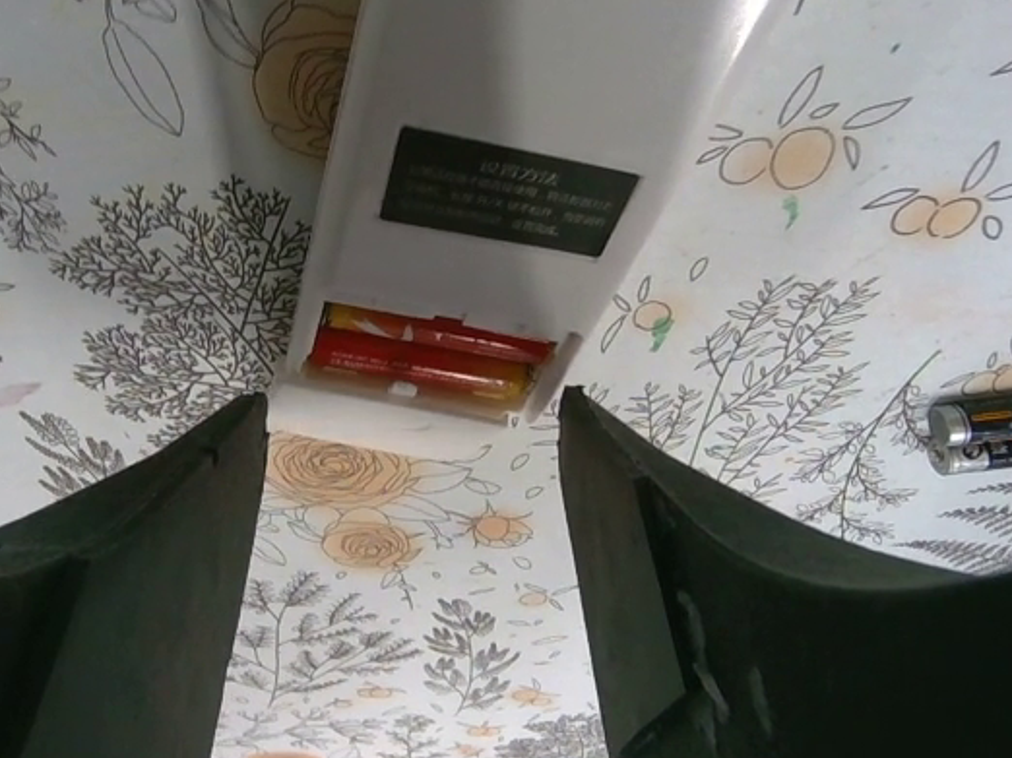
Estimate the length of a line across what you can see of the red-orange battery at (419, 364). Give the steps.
Actual size ≈ 4.2 cm
Opposite edges: (314, 345), (526, 385)
Size in the image = √((526 − 314)² + (385 − 345)²) = 216 px
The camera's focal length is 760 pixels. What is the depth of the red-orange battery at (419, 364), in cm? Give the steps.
Distance = focal length × actual size ÷ size in the image = 760 × 4.2 ÷ 216 = 14.8 cm
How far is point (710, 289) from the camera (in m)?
0.156
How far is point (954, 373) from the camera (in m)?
0.175
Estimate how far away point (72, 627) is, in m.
0.066
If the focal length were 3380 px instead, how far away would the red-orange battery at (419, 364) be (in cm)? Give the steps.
Distance = focal length × actual size ÷ size in the image = 3380 × 4.2 ÷ 216 = 65.7 cm
